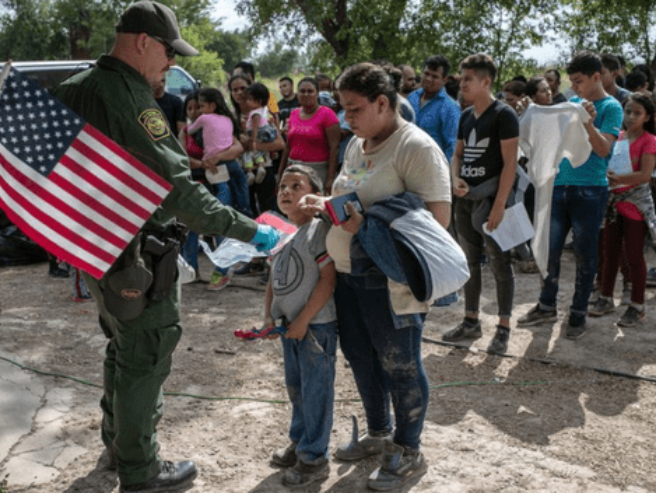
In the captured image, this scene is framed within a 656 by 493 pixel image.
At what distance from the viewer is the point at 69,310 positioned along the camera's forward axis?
6688mm

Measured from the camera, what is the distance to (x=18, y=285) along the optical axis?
765cm

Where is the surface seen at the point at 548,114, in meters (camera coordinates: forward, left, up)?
(5.74, -1.53, 0.91)

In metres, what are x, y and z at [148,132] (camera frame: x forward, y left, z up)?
(3.29, 0.71, 0.45)

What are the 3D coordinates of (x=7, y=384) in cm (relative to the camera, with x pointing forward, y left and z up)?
(485, 188, -81)

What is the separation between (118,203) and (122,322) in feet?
2.02

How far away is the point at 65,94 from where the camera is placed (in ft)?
11.0

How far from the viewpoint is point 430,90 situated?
6908mm

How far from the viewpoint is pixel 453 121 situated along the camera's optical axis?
673 centimetres

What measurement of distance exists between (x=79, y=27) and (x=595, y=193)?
23.5 meters

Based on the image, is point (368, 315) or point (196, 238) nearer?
point (368, 315)

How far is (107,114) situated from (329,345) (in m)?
1.35

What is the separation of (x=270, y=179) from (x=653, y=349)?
4.12 m

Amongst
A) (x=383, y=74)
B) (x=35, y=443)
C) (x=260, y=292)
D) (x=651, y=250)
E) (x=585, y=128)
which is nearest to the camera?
(x=383, y=74)

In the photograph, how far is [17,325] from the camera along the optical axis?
6.19m

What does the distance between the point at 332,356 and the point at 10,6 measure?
27406mm

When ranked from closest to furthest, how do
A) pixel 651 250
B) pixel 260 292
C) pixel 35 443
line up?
1. pixel 35 443
2. pixel 260 292
3. pixel 651 250

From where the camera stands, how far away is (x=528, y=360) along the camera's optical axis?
18.2 feet

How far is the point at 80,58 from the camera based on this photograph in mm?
26679

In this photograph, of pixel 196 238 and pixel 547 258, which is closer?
pixel 547 258

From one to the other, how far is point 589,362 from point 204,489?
2.96 metres

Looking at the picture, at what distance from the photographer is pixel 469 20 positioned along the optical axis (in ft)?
48.1

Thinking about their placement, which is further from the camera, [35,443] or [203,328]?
[203,328]
